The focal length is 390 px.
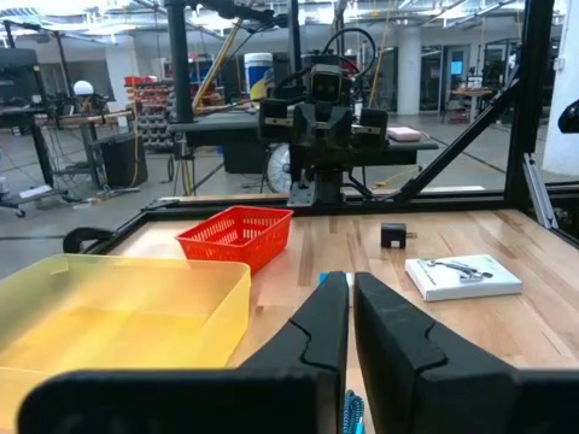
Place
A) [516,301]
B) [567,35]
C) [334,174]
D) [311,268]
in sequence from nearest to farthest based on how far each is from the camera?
[516,301] < [311,268] < [334,174] < [567,35]

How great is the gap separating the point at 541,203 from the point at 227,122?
79.2 cm

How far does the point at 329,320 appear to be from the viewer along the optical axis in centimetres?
7.4

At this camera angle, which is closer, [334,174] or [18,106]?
[334,174]

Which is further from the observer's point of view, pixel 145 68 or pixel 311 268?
pixel 145 68

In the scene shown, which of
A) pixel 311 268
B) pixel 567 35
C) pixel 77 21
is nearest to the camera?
pixel 311 268

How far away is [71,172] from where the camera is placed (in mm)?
3606

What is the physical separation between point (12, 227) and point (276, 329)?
316.6 cm

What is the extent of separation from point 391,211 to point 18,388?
23.10 inches

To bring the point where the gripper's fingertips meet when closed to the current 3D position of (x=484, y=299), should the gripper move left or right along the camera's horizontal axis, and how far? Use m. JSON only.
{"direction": "right", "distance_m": 0.207}

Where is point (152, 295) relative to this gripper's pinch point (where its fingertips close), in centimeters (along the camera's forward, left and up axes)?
(34.4, 17.2, -7.0)

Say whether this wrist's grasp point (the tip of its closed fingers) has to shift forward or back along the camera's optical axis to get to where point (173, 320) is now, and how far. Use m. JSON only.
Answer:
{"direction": "forward", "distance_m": 0.337}

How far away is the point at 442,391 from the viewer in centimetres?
4.9

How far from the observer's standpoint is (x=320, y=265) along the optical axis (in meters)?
0.54

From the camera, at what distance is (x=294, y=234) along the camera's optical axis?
649mm

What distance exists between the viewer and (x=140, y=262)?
1.483 feet

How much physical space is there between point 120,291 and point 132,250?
0.605 ft

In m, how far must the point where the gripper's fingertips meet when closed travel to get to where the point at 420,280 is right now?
0.38

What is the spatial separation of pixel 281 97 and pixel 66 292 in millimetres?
388

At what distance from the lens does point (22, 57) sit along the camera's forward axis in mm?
3192

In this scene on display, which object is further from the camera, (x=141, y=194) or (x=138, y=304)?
(x=141, y=194)

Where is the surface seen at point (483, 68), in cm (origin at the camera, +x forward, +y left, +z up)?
(398.5, -204.4, 157.3)

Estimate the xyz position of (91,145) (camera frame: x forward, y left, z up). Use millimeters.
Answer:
(3502, 1719, 624)

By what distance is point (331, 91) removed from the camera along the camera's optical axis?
54.2 centimetres

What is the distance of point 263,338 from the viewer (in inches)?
16.08

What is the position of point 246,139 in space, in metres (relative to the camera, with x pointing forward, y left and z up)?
(1.068, 0.114, 0.210)

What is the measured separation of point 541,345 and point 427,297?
0.12 metres
